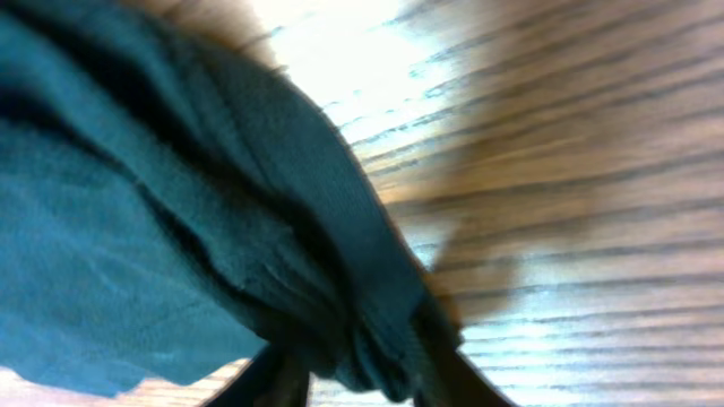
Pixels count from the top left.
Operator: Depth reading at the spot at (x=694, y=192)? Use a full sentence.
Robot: The distance between the lens and the spot at (x=694, y=192) is 7 centimeters.
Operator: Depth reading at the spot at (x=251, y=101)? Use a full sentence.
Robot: The distance between the lens and the spot at (x=251, y=101) is 8 centimeters.
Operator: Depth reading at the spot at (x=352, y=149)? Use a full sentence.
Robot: The distance between the lens and the spot at (x=352, y=149) is 8 centimeters.
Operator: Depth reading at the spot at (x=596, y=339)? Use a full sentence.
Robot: The distance between the lens and the spot at (x=596, y=339) is 9 centimeters.
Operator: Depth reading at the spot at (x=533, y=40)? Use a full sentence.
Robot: The distance between the lens and the spot at (x=533, y=40) is 6 centimeters.
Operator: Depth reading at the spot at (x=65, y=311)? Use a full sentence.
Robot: The distance between the lens and the spot at (x=65, y=311) is 13 centimeters.
